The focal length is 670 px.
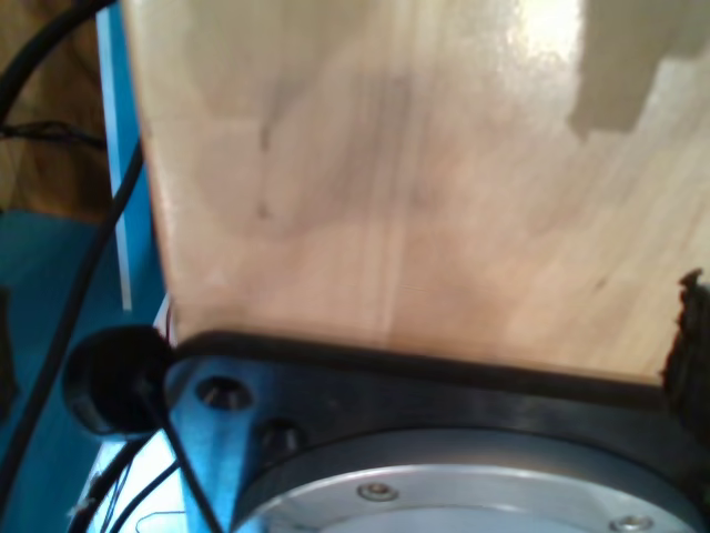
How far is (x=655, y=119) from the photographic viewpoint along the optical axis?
9.9 centimetres

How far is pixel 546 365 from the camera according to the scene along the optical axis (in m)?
0.14

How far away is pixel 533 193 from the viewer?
0.11 m

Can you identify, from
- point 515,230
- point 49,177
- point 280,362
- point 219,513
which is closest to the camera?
point 515,230

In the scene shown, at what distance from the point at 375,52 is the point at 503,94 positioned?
2.0 centimetres

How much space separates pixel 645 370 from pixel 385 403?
52mm

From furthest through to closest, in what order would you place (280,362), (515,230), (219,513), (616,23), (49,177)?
(49,177) > (219,513) > (280,362) > (515,230) > (616,23)

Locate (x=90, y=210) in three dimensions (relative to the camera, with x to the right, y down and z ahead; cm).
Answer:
(-49.5, -11.4, 128.4)

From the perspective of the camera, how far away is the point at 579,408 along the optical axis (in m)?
0.14

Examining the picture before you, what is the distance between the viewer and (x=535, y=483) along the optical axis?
5.29 inches

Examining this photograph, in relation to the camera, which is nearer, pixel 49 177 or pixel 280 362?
pixel 280 362

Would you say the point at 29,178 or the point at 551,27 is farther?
the point at 29,178

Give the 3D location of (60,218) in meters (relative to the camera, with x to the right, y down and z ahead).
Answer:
(-0.545, -0.098, 1.272)

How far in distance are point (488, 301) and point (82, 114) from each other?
1.17 m

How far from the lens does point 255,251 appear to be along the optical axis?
0.12m

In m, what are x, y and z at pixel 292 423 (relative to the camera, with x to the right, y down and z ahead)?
(-0.013, 0.034, 0.149)

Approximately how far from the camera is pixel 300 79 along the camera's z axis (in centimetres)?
10.0

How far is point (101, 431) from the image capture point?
148 mm

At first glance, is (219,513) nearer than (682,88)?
No

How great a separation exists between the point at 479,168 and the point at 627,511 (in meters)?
0.09

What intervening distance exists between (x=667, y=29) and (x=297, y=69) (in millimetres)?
50

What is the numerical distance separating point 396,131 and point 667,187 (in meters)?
0.04

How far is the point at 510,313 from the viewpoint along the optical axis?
128mm
